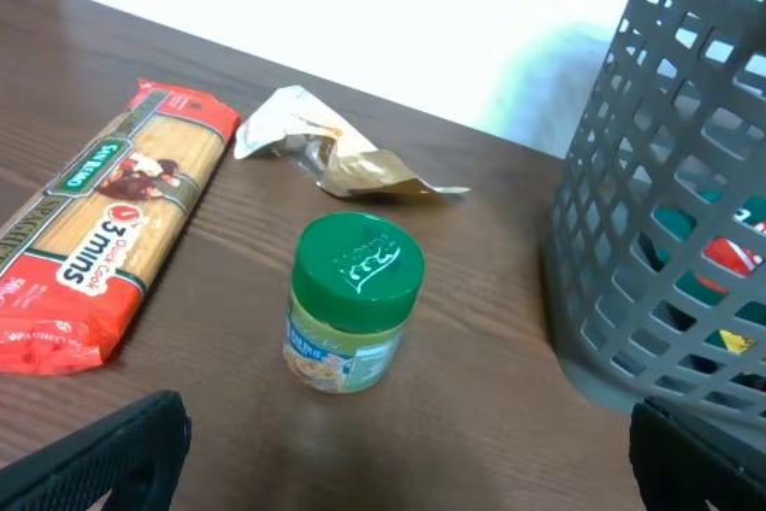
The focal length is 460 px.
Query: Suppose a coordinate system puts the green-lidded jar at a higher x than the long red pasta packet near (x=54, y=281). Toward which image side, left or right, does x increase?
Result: right
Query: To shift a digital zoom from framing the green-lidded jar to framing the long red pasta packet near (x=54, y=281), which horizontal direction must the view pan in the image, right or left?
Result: left
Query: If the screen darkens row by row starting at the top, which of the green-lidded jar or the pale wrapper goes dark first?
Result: the pale wrapper
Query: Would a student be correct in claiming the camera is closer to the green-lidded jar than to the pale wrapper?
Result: yes
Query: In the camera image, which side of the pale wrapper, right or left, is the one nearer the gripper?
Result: right
